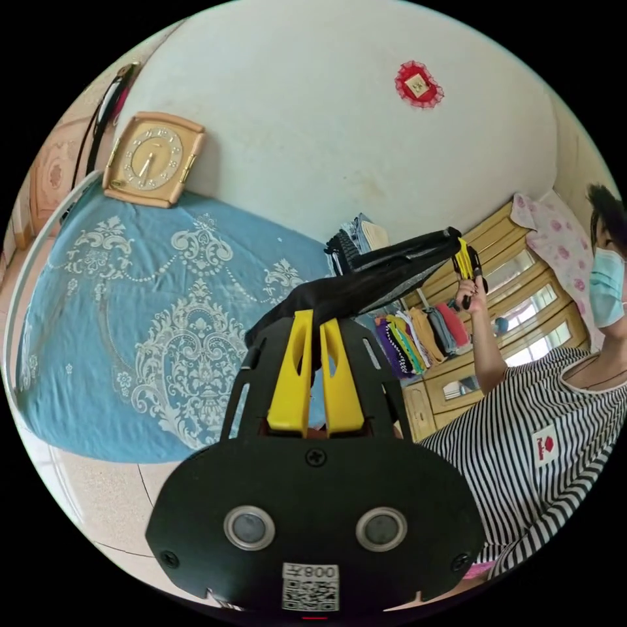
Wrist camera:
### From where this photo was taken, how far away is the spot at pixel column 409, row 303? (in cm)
I'd say 188 cm.

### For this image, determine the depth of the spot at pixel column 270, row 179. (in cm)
I'd say 78 cm.

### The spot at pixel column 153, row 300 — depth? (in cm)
Roughly 43 cm.

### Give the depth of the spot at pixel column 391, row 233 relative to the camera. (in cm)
Roughly 136 cm from the viewpoint.

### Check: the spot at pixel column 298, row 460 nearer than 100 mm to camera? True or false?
True.

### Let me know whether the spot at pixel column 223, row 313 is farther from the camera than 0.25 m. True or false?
True.

